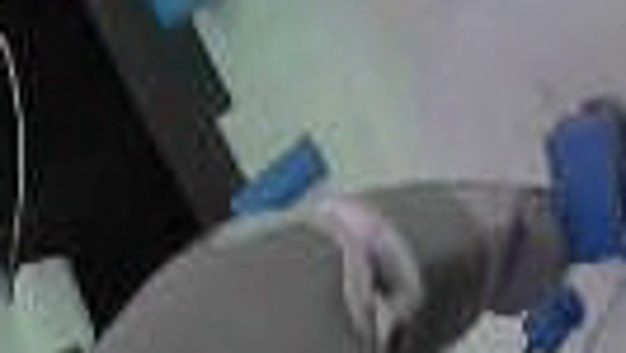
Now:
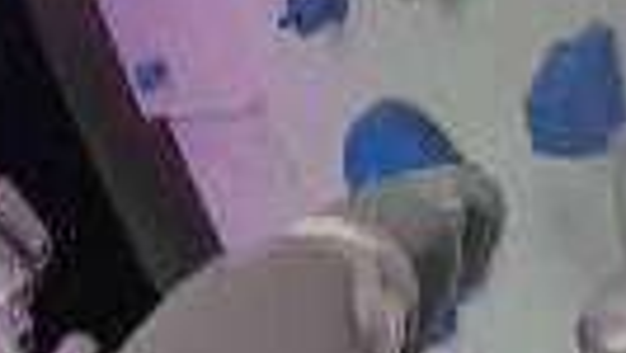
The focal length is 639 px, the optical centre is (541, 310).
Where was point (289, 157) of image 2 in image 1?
out of view
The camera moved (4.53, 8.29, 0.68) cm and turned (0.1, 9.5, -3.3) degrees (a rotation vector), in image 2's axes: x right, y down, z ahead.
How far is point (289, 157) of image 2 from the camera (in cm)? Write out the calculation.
Match in image 1: out of view, so can't triangulate
Estimated depth ~ 27.6 cm
